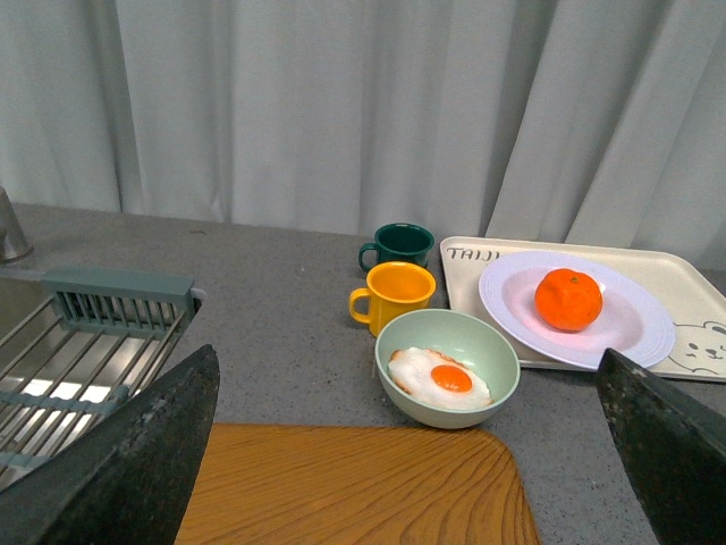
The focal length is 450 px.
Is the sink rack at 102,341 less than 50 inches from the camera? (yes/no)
Yes.
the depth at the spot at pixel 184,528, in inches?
Roughly 12.7 inches.
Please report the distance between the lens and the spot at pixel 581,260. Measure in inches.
Maybe 25.3 inches.
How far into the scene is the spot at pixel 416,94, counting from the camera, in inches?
Close to 23.7 inches.
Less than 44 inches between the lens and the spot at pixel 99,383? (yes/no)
Yes.
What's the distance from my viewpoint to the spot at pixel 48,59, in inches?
About 24.3 inches from the camera.
